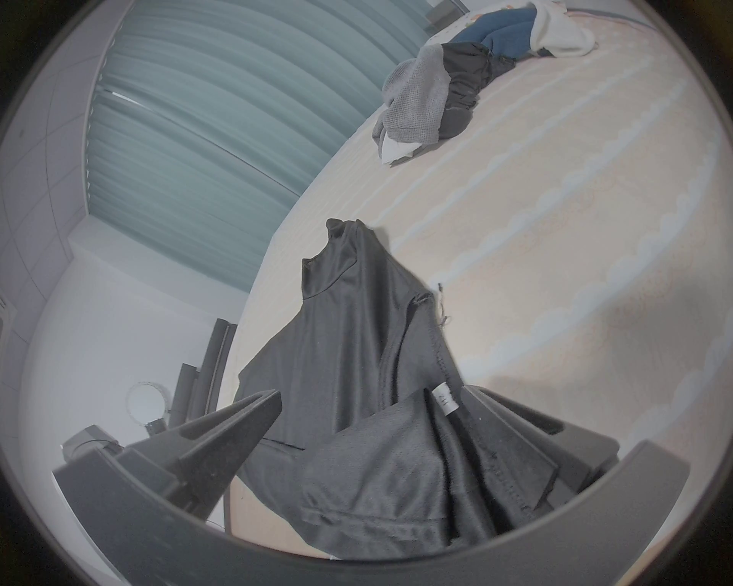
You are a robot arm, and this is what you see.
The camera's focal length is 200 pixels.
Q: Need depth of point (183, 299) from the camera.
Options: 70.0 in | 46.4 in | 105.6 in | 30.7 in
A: 70.0 in
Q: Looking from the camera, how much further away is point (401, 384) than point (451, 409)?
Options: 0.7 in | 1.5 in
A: 1.5 in
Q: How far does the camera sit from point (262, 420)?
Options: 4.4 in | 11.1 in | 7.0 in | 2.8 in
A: 2.8 in
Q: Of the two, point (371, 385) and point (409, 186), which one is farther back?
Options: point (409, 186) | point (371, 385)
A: point (409, 186)
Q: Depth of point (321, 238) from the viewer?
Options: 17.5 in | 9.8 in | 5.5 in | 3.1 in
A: 17.5 in
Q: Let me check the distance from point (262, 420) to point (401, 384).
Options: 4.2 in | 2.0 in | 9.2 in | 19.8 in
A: 4.2 in
